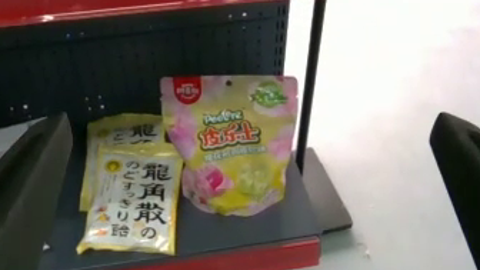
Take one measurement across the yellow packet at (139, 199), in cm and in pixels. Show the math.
Real span ~ 11.8 cm
Opposite edges: (95, 196), (176, 203)
Span in the image = sqrt((176 - 95)**2 + (203 - 196)**2) = 81 px
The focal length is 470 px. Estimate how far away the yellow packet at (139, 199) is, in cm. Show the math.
Depth = focal length * real span / span in the image = 470 * 11.8 / 81 = 68.5 cm
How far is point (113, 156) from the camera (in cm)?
74.3
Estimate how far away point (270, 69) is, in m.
0.820
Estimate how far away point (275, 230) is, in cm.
68.2
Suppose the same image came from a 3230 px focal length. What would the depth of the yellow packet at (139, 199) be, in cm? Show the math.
Depth = focal length * real span / span in the image = 3230 * 11.8 / 81 = 470.5 cm
